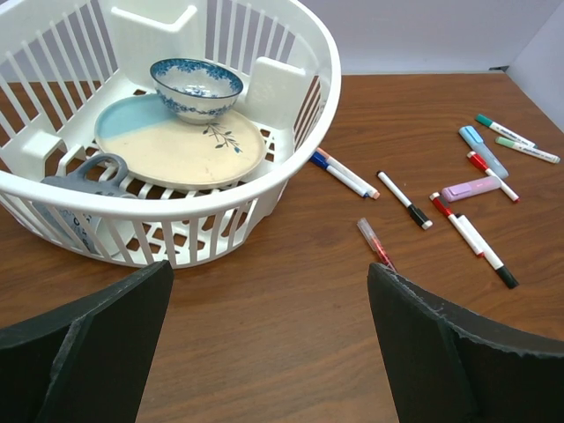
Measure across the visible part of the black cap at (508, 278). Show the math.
Physical size ≈ 3.1 cm
Endpoints: (500, 268), (515, 287)
Size in the image = √((515 - 500)² + (287 - 268)²) = 24 px
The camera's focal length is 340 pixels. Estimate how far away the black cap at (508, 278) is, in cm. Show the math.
Depth = focal length × physical size / size in the image = 340 × 3.1 / 24 = 43.9 cm
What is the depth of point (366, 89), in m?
0.645
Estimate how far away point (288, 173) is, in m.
0.276
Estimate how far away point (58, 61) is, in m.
0.466
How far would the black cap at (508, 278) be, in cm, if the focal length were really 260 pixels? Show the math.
Depth = focal length × physical size / size in the image = 260 × 3.1 / 24 = 33.6 cm
